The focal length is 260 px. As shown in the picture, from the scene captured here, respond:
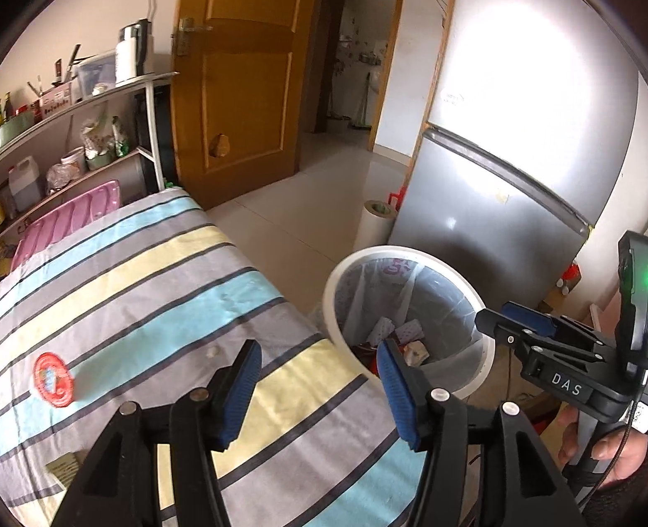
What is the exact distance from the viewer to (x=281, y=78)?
109.3cm

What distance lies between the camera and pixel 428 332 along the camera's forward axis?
423 millimetres

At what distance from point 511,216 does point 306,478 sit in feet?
2.021

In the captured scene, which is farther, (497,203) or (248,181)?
(248,181)

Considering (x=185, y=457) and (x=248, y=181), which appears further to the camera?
(x=248, y=181)

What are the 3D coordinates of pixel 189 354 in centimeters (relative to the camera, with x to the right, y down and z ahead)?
(-10.9, 7.2, 17.7)

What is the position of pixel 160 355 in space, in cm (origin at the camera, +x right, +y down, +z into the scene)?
(-13.5, 7.4, 17.0)

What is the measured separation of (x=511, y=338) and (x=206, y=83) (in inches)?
49.09

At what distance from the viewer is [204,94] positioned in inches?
33.29

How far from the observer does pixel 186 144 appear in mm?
930

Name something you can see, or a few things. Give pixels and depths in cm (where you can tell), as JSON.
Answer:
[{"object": "tiny white crumb", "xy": [213, 350], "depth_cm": 18.4}, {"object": "bin", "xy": [333, 300], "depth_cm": 29.5}, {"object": "red round lid", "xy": [53, 379]}, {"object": "striped cloth", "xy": [134, 283], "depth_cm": 21.7}]

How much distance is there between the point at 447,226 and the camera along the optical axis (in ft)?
1.963

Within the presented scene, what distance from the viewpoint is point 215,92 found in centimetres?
88.0

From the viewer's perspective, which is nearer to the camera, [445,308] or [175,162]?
[445,308]

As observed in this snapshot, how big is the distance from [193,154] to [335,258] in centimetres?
81.3

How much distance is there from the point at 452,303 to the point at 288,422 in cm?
32.4

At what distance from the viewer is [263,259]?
1023 mm

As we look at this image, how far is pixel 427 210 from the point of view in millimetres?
621
